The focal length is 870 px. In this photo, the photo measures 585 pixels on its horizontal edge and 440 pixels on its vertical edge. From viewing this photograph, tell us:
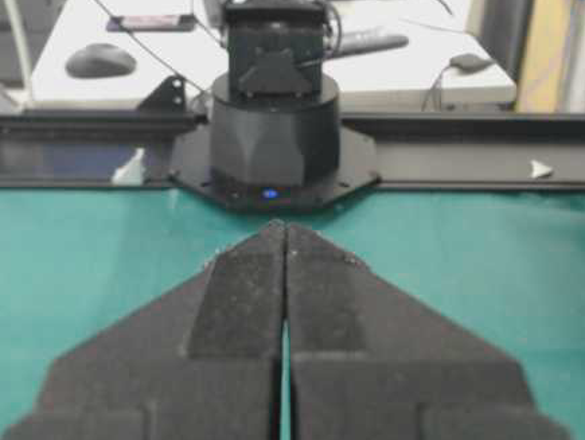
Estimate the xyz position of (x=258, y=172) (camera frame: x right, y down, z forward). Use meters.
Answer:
(-0.030, -0.042, 0.782)

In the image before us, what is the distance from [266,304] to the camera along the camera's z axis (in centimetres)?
11.5

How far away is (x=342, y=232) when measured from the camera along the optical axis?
0.75m

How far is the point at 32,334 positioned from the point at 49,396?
1.828 feet

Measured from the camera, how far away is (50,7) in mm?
2418

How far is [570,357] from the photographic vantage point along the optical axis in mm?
608

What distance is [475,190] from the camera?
2.690 ft

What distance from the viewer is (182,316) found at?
0.11 meters

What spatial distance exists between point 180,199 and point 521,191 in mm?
316

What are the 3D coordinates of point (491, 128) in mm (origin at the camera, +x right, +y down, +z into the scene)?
(212, -98, 935)

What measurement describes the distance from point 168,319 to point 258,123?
659 mm

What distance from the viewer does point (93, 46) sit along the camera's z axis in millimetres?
1116

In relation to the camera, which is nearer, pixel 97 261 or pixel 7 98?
pixel 97 261

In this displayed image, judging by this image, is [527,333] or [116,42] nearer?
[527,333]

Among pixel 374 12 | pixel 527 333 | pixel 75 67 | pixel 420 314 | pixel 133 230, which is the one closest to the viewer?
pixel 420 314

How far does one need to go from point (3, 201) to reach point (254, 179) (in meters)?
0.23

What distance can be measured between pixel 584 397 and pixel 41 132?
606 millimetres

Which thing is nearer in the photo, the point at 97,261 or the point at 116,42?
the point at 97,261

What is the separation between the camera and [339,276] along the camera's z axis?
0.399ft

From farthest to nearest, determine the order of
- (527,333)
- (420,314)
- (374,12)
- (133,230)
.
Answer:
(374,12), (133,230), (527,333), (420,314)

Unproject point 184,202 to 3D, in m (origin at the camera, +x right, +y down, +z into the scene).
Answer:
(-0.097, -0.016, 0.788)

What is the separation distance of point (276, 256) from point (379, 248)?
23.65 inches

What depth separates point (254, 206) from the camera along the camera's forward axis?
30.08 inches
